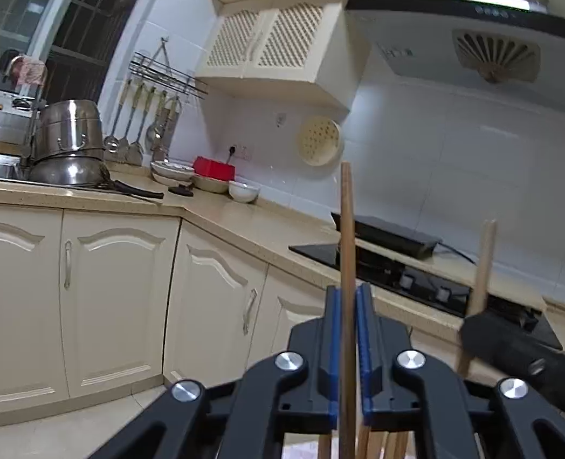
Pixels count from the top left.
Which of these is closer to the viewer: pixel <461, 177> or pixel <424, 279>?
pixel <424, 279>
Compute the depth of pixel <496, 32> in camera coordinates. (Unit: inches) Number only.
25.0
Give me the range from the camera to pixel <443, 7>. (Unit: inches) Number only.
26.1
Give the depth of pixel <336, 88> relative to the camera. (Unit: inches) Number only.
48.2
